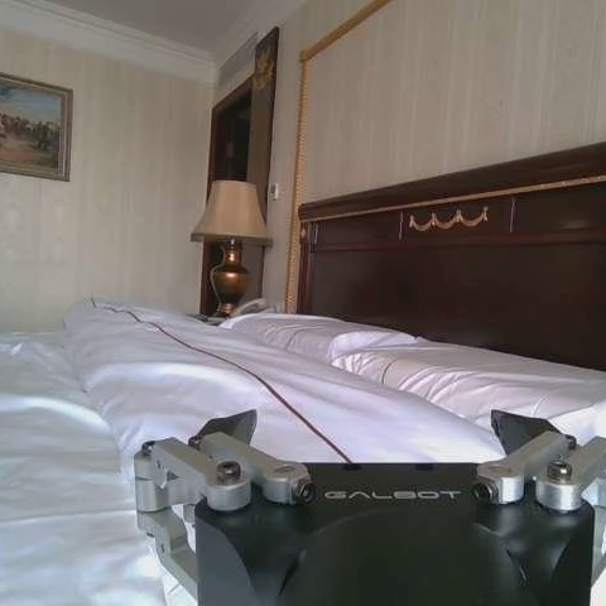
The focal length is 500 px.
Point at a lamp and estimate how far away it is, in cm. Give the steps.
Pixel: (232, 220)
Opposite edges: (214, 181), (245, 289)
Size in the image = √((245 - 214)² + (289 - 181)²) = 112 px
True size ≈ 58.6 cm
Distance = focal length · true size / size in the image = 500 · 58.6 / 112 = 261.6 cm
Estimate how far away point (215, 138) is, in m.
3.669
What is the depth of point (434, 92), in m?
1.665
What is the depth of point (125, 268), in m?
3.500
